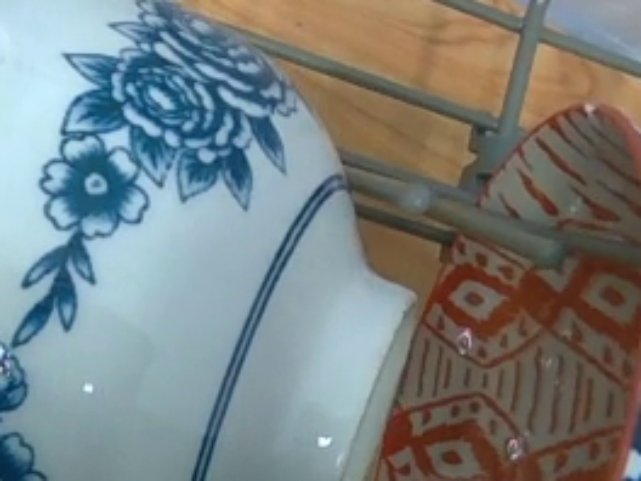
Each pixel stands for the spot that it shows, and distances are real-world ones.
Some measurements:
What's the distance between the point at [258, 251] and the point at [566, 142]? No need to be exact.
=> 89 millimetres.
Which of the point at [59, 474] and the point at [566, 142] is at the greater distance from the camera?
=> The point at [566, 142].
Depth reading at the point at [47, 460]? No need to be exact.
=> 107 millimetres.
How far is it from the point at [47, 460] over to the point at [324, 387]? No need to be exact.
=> 38 millimetres.
